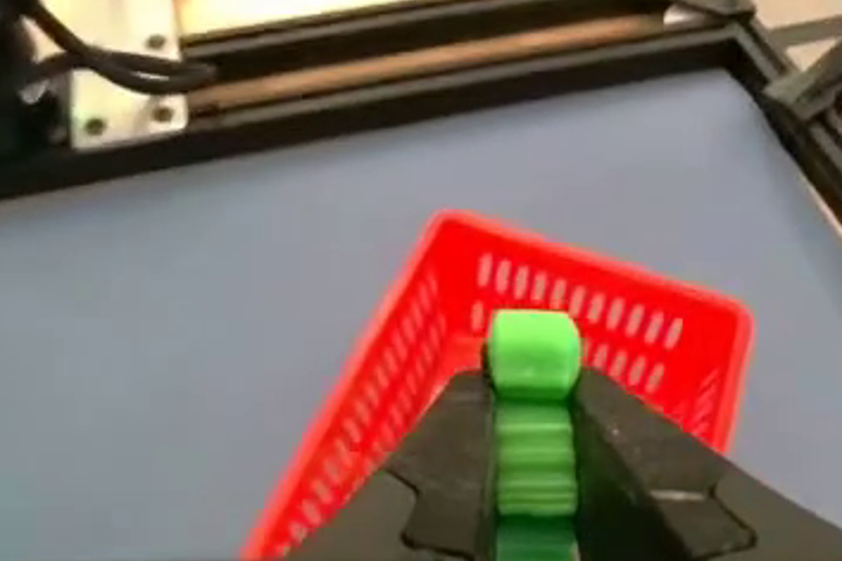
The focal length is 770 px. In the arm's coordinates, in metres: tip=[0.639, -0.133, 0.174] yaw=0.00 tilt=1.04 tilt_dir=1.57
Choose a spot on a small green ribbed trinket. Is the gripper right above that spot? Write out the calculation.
Small green ribbed trinket: at (529, 414)
Going straight down, the gripper lands at: (523, 421)
Offset right in the image ≈ 0.000 m
Offset up in the image ≈ -0.005 m
Image right, in the arm's axes = (cos(yaw), sin(yaw)) = (cos(0.00), sin(0.00)) = (1.000, 0.000)
Image up, in the arm's axes = (-sin(yaw), cos(yaw)) = (0.000, 1.000)
Move = offset right · image right + offset up · image up = 0.000 · (1.000, 0.000) + (-0.005) · (0.000, 1.000) = (0.000, -0.005) m
Goal = tip + move = (0.639, -0.133) + (0.000, -0.005) = (0.639, -0.138) m
Distance to move = √(0.000² + (-0.005)²) = 0.005 m
Lined up (within 0.02 m)? 0.005 < 0.02, so yes
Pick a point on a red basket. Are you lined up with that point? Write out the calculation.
Red basket: at (610, 338)
Going straight down, the gripper lands at: (523, 421)
Offset right in the image ≈ 0.048 m
Offset up in the image ≈ 0.108 m
Image right, in the arm's axes = (cos(yaw), sin(yaw)) = (cos(0.00), sin(0.00)) = (1.000, 0.000)
Image up, in the arm's axes = (-sin(yaw), cos(yaw)) = (0.000, 1.000)
Move = offset right · image right + offset up · image up = 0.048 · (1.000, 0.000) + 0.108 · (0.000, 1.000) = (0.048, 0.108) m
Goal = tip + move = (0.639, -0.133) + (0.048, 0.108) = (0.687, -0.025) m
Distance to move = √(0.048² + 0.108²) = 0.118 m
Lined up (within 0.02 m)? 0.118 ≥ 0.02, so no
